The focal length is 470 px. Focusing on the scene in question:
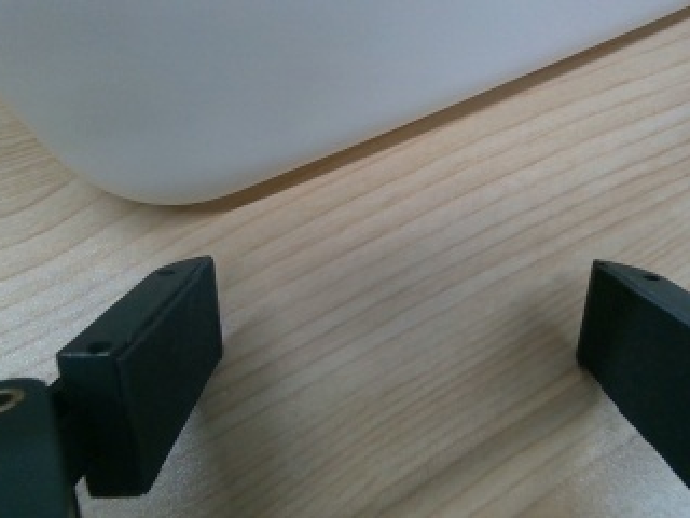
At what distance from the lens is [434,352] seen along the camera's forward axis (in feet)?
0.348

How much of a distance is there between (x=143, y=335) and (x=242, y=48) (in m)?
0.054

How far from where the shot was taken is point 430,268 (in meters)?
0.115

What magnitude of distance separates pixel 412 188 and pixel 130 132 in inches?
2.73

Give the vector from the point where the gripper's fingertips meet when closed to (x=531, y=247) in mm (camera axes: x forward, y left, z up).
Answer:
(4, -35, 11)

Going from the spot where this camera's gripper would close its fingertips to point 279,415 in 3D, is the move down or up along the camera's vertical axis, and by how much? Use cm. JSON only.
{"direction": "down", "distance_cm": 2.6}

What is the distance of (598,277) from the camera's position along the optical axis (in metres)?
0.082

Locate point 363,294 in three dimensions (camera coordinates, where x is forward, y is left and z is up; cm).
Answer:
(11.3, -0.5, -0.9)

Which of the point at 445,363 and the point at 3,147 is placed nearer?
the point at 445,363

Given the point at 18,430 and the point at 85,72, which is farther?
the point at 85,72

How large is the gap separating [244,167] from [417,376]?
62mm

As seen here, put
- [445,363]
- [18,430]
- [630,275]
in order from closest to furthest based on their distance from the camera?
[18,430] → [630,275] → [445,363]

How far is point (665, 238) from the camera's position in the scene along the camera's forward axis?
0.385 ft

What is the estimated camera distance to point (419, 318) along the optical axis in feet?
0.360

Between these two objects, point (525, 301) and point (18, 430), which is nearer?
point (18, 430)

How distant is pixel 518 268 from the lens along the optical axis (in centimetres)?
11.5

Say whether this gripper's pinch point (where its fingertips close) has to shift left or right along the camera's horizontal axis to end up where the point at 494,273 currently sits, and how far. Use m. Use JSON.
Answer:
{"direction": "right", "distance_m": 0.025}

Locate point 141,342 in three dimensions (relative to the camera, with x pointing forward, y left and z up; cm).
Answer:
(6.6, 2.8, -1.2)

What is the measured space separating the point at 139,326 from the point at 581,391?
0.296 feet

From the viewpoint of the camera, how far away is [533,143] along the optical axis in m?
0.133

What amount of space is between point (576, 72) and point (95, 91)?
0.136m

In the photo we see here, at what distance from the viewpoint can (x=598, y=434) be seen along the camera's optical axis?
97 millimetres

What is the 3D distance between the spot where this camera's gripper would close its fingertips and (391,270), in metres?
0.005

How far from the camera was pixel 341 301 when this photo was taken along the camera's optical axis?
0.112 meters

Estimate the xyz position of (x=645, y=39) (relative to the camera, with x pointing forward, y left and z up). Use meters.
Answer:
(0.152, -0.100, 0.073)

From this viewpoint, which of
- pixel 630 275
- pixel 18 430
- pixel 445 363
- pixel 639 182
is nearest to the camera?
pixel 18 430

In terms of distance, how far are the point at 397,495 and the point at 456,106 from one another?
106mm
